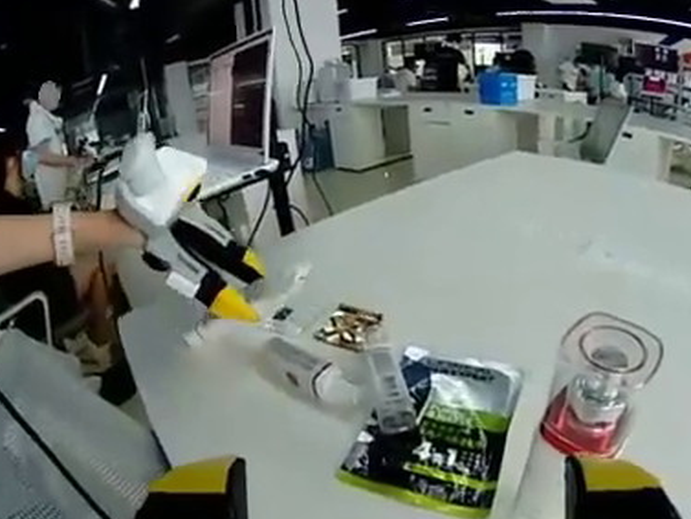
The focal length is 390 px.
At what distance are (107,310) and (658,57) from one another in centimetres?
562.1

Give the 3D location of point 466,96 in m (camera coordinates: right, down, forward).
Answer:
(1.031, -1.489, 3.132)

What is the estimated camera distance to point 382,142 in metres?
3.908

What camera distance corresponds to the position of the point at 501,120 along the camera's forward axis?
251.5 centimetres

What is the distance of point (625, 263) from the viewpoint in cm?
45.1

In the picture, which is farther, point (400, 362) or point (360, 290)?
point (360, 290)

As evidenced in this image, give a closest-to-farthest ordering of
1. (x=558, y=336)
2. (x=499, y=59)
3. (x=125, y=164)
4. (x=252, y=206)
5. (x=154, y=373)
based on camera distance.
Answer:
(x=125, y=164) → (x=558, y=336) → (x=154, y=373) → (x=252, y=206) → (x=499, y=59)

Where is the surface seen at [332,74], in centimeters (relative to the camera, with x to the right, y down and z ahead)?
(-19.3, -194.9, 375.1)

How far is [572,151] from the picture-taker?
252.9cm

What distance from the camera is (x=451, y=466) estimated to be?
24.4 cm

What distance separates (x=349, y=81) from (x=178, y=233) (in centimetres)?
367.2

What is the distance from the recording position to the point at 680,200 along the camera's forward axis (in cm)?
64.4

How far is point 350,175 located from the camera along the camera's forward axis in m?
3.876

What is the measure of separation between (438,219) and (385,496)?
1.700 feet

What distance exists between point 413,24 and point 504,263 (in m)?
5.828

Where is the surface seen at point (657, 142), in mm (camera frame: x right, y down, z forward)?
(1750, -738, 1619)

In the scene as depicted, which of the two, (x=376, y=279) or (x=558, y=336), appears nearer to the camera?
(x=558, y=336)

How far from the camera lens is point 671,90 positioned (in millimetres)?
3082

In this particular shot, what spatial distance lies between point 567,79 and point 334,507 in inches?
235.24

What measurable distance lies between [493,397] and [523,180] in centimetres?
68.7

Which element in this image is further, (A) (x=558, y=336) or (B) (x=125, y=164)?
(A) (x=558, y=336)

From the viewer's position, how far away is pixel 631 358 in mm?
108

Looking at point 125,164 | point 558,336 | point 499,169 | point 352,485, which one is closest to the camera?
point 352,485
